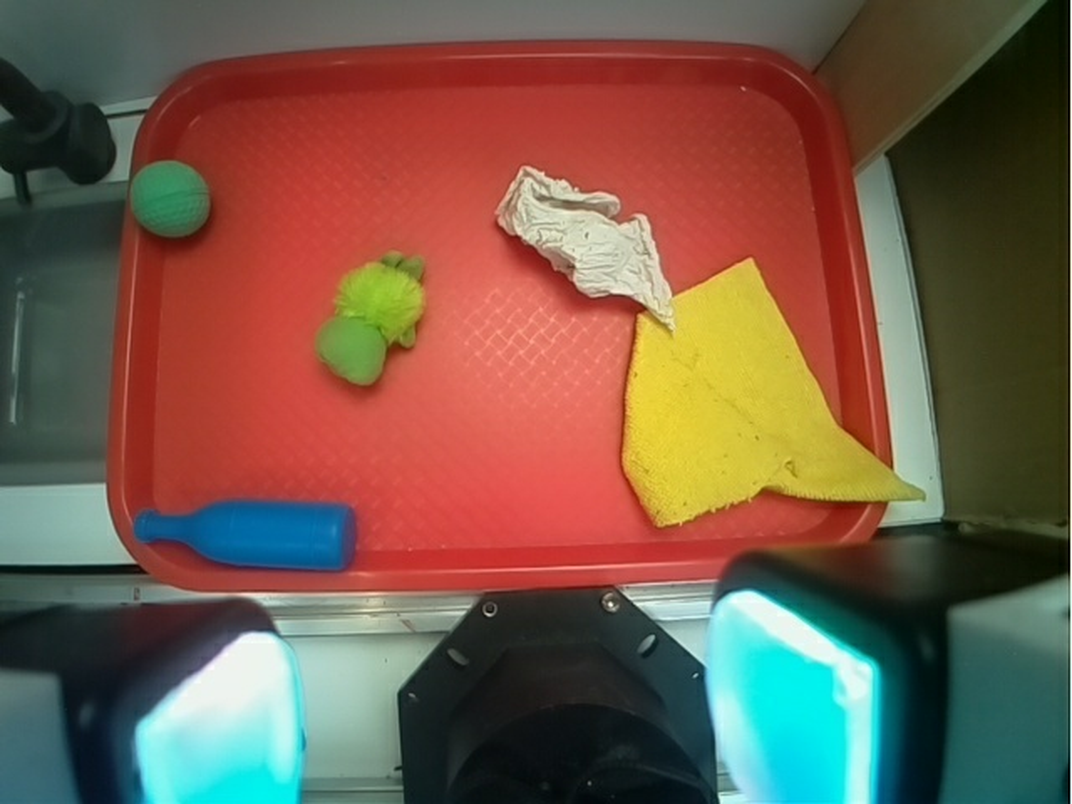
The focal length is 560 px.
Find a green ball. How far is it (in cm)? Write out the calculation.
Position in the image: (170, 200)
Edge pixels: (129, 200), (210, 200)
Apparent size = 210 - 129 = 81 px
Real size ≈ 4.0 cm
Distance from the camera = focal length * real size / apparent size = 560 * 4.0 / 81 = 27.7 cm
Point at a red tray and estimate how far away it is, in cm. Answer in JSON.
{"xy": [505, 136], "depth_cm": 30.0}
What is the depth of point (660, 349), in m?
0.28
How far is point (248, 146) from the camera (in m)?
0.30
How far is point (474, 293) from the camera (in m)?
0.29
